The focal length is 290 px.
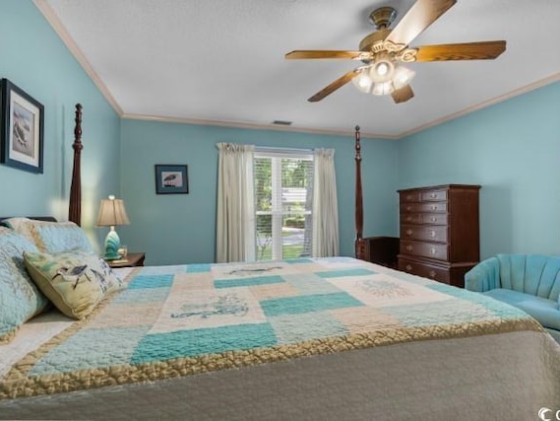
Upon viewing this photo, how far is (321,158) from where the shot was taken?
441 centimetres

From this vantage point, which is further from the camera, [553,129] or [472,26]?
[553,129]

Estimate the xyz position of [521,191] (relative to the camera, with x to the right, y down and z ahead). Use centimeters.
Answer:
(252, -20, 303)

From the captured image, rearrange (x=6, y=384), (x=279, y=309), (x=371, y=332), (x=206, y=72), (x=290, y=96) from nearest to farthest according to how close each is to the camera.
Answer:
(x=6, y=384) < (x=371, y=332) < (x=279, y=309) < (x=206, y=72) < (x=290, y=96)

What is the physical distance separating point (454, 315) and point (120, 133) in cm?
397

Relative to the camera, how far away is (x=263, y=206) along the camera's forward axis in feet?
14.0

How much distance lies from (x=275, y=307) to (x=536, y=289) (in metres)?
2.71

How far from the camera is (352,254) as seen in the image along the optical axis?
4674 millimetres

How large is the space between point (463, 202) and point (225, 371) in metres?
3.41

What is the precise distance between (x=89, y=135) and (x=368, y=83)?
7.87 ft

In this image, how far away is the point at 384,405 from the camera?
0.92 m

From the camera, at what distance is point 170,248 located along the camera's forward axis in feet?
12.6

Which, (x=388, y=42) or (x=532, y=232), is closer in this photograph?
(x=388, y=42)

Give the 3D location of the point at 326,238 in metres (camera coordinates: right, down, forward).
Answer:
(0.70, 0.42, 4.41)

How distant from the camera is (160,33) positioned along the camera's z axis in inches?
79.2

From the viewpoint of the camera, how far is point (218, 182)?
3.98 metres

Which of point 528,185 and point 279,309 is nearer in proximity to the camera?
point 279,309

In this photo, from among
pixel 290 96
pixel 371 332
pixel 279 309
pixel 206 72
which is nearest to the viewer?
pixel 371 332

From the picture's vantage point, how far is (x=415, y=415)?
93cm

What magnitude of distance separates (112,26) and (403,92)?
2066 millimetres

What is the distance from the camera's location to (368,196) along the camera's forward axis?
15.7 feet

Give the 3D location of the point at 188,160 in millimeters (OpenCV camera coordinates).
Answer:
(-1234, -676, 3914)

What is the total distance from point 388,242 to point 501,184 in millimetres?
1777
